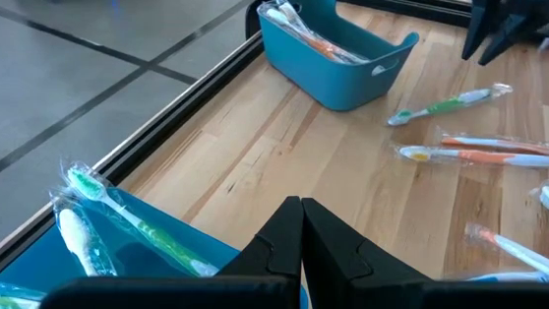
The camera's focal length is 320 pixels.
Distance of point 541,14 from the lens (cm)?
Its depth is about 33.6 cm.

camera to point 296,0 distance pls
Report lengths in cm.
Its depth is about 49.9 cm.

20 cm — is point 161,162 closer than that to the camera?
No.

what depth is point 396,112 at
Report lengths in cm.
That's 42.7 cm.

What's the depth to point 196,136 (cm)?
Close to 38.8 cm.

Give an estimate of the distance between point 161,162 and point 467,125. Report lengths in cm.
38.3 cm or so.

